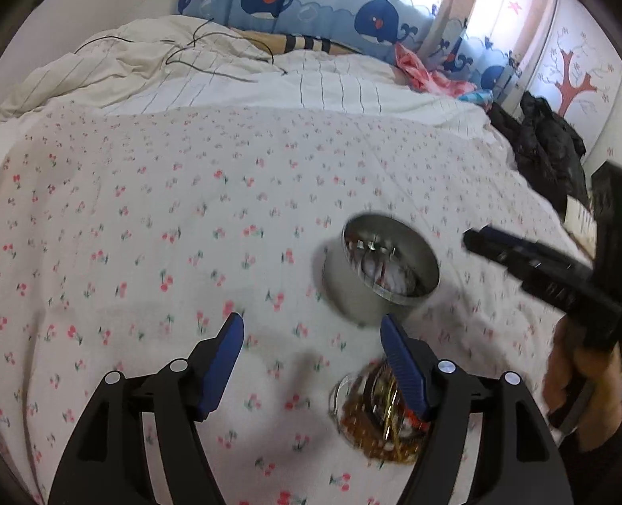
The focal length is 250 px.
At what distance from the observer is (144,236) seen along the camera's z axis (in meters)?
0.192

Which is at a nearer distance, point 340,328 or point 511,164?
point 340,328

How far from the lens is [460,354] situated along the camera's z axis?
0.656ft

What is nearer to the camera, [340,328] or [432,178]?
[340,328]

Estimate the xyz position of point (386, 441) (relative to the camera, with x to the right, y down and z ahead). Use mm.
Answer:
(54, 134, 131)

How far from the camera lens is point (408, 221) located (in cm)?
29.5

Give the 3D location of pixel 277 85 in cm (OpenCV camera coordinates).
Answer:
(-7.9, -39.2, 47.9)

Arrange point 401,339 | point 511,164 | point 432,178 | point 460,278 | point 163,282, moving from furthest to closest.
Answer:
point 511,164
point 432,178
point 460,278
point 163,282
point 401,339

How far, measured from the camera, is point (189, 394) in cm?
6.2

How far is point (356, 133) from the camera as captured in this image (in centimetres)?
41.2

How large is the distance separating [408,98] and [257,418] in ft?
2.683

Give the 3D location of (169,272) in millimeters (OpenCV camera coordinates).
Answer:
(-120, 16, 185)

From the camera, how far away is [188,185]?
9.39 inches

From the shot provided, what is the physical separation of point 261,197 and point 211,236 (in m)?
0.075

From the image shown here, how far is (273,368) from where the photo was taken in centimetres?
16.6

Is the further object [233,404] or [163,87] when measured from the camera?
[163,87]

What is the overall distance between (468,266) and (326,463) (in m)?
0.270

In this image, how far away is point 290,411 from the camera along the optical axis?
147 mm

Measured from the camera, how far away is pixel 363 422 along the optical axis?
0.472ft

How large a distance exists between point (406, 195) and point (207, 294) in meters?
0.290

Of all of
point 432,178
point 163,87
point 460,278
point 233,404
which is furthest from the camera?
point 163,87

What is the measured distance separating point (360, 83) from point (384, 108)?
10.1 centimetres

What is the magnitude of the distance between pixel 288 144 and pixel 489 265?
34.1 cm
